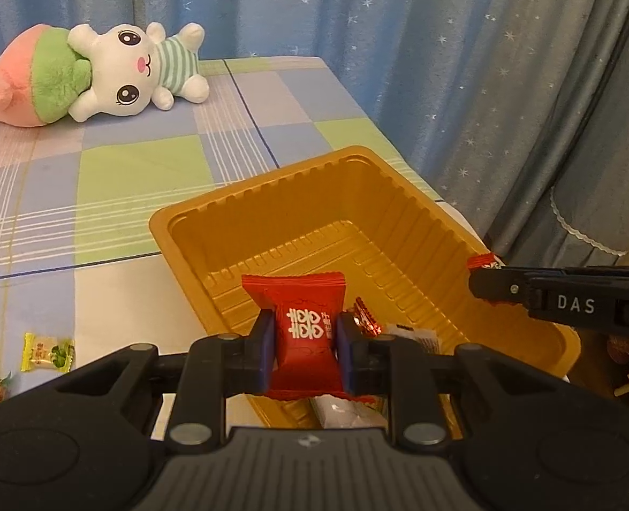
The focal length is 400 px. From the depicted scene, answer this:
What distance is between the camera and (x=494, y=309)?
292 mm

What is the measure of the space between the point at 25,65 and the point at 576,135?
1355mm

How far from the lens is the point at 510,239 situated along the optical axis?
1.34 meters

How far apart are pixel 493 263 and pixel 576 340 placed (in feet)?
0.32

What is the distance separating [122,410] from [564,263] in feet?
4.49

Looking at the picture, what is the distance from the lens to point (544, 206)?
1.19m

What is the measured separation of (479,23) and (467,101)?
0.27 meters

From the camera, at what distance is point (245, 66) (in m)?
0.59

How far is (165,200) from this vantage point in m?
0.37

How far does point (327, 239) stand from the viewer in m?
0.37

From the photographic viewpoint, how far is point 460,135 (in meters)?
1.13

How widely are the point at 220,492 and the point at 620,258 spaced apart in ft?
4.81

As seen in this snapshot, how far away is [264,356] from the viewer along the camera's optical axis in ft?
0.36

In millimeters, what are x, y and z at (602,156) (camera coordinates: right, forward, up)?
(828, 902, 263)

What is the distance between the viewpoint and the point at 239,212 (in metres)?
0.32

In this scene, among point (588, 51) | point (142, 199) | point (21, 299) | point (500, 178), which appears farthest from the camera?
point (500, 178)

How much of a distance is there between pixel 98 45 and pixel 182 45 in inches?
4.65

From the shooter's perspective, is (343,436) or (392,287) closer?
(343,436)

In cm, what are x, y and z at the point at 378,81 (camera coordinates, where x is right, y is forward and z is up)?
(15.2, 87.3, 40.9)

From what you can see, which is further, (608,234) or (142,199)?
(608,234)

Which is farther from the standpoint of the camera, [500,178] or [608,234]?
[500,178]

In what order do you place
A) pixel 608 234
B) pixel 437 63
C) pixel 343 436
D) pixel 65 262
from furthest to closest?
pixel 608 234 → pixel 437 63 → pixel 65 262 → pixel 343 436

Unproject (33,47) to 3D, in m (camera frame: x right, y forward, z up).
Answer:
(-0.343, 0.347, 0.245)
